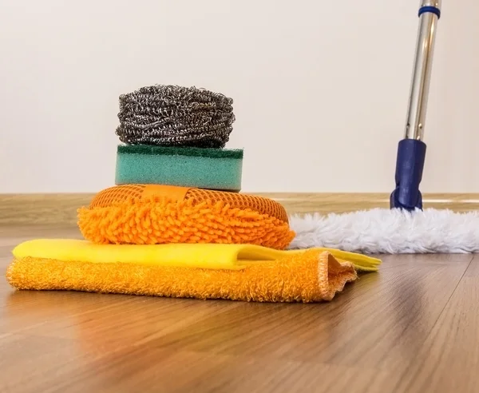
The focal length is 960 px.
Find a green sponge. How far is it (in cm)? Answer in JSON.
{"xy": [179, 167], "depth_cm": 72.4}
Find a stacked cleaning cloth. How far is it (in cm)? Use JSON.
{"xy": [182, 220], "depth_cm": 67.2}
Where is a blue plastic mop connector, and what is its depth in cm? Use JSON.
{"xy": [409, 175], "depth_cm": 111.9}
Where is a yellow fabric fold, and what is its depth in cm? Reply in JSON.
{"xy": [172, 255], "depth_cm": 65.6}
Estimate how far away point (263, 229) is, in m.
0.71
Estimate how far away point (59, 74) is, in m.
1.54
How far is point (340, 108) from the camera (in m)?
1.38
